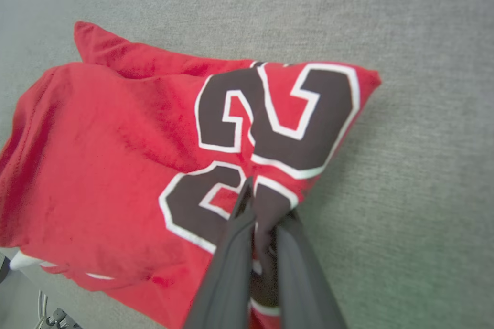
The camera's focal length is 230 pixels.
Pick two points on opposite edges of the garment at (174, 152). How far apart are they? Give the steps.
Actual size ≈ 15.8 cm
Edge pixels: (115, 299), (212, 59)
Apparent size = sqrt((212 - 115)^2 + (299 - 59)^2) = 259 px
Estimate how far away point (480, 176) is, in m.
0.092
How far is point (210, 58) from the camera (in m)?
0.142
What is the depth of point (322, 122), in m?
0.075
